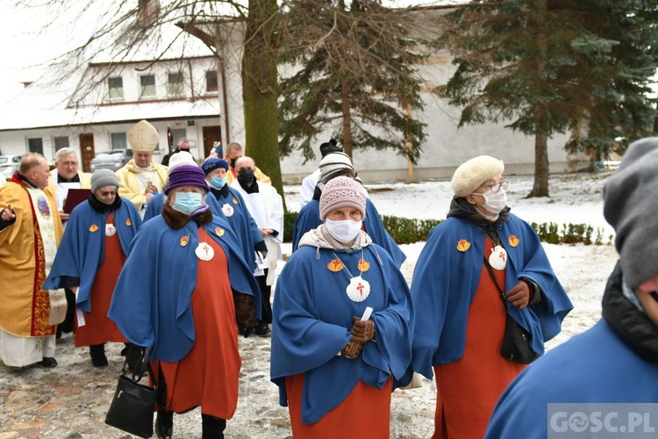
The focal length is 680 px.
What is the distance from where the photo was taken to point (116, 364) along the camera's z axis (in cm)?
716

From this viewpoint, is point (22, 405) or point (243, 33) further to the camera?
point (243, 33)

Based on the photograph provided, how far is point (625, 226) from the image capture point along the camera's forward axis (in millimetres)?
1408

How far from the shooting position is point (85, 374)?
6.79 m

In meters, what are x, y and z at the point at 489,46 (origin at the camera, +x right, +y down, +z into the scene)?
(4.37, -4.73, 18.42)

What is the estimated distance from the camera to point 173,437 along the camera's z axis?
205 inches

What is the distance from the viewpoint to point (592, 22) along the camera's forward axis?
18125 mm

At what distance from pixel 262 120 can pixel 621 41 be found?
9977 millimetres

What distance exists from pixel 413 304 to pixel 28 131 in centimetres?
4233

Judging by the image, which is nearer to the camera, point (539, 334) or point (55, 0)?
point (539, 334)

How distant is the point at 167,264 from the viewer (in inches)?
183

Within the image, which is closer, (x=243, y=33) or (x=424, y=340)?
(x=424, y=340)

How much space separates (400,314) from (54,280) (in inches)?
167

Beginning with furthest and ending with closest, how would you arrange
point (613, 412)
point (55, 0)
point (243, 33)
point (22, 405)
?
point (243, 33)
point (55, 0)
point (22, 405)
point (613, 412)

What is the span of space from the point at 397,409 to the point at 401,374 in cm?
197

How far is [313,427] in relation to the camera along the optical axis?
12.1 ft

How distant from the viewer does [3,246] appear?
6965 millimetres

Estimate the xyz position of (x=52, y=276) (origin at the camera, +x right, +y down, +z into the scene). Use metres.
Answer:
(-2.74, 0.56, 6.68)

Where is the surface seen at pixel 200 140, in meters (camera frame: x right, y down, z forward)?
(-7.33, -4.48, 38.50)

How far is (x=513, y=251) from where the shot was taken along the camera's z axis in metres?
4.25

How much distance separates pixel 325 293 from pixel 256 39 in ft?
34.7

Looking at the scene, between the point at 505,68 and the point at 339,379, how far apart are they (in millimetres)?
16381

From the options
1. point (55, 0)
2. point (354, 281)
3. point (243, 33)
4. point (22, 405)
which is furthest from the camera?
point (243, 33)
